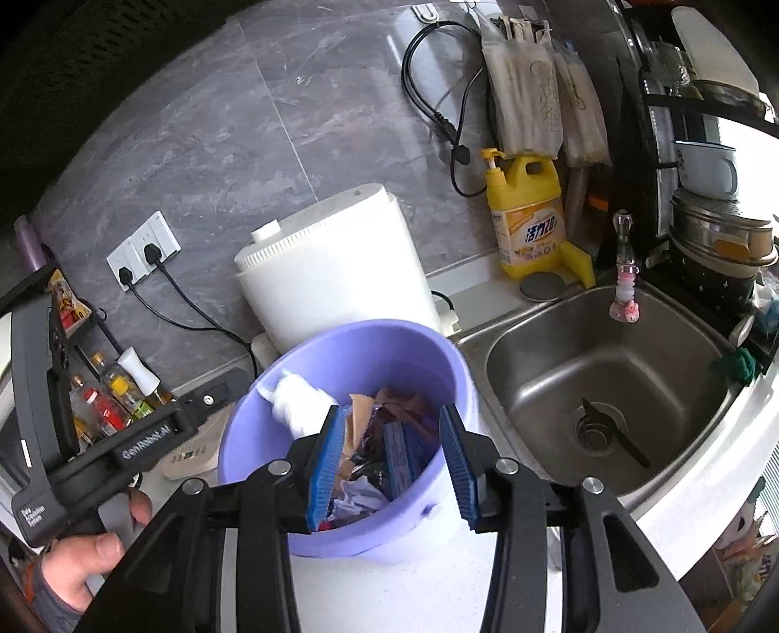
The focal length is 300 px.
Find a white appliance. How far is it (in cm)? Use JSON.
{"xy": [339, 262], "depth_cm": 27.2}
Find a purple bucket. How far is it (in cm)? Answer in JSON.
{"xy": [363, 357], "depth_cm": 27.8}
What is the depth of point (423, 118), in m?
0.396
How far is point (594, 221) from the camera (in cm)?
47.0
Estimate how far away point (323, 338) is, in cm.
27.0
